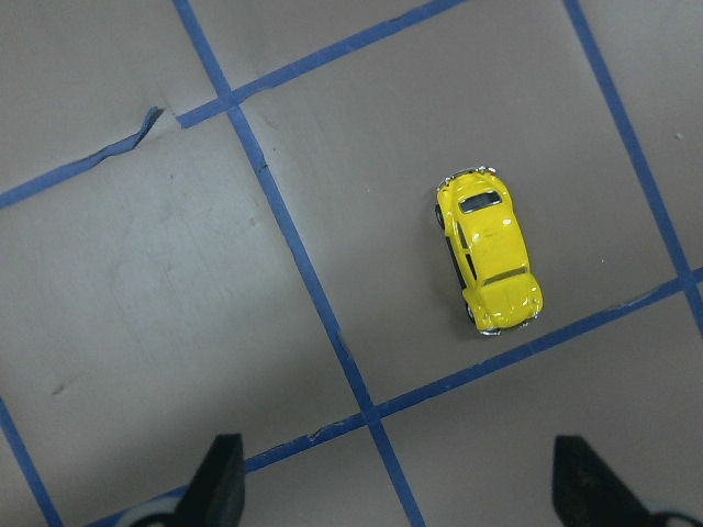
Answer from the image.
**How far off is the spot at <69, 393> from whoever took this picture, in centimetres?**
32.2cm.

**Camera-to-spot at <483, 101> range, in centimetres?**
29.4cm.

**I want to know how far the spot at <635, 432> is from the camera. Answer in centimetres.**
32.6cm.

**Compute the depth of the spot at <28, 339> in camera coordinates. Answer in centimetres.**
31.7cm.

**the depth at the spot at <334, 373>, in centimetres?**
32.2cm.

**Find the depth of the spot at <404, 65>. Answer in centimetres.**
29.1cm.

